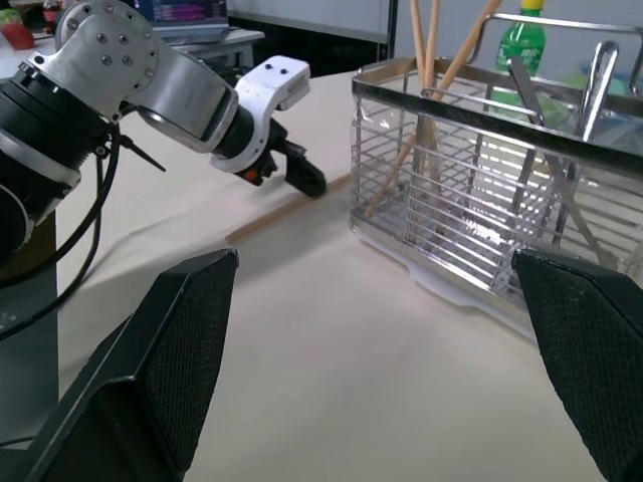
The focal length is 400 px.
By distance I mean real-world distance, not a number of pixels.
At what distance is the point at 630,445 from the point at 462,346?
0.213 meters

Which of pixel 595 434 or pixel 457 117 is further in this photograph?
pixel 457 117

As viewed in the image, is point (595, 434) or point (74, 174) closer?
point (595, 434)

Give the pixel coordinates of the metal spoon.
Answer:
(524,90)

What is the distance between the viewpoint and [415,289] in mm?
314

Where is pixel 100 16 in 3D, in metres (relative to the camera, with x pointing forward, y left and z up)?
(0.231, 0.128, 0.134)

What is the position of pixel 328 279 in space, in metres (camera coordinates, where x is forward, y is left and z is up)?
(0.327, -0.009, -0.032)

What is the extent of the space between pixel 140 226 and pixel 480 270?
0.316m

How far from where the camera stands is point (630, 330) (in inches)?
2.47

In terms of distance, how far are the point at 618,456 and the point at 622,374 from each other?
0.56 inches

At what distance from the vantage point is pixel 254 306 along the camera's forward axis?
30.2 cm

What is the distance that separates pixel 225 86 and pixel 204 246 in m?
0.143

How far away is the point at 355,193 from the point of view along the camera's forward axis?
13.32 inches

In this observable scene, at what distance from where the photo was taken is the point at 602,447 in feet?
0.226

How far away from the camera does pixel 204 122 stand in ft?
0.973

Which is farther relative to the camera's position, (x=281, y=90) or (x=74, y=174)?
(x=281, y=90)

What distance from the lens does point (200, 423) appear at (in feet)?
0.245

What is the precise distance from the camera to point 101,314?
29.9 cm
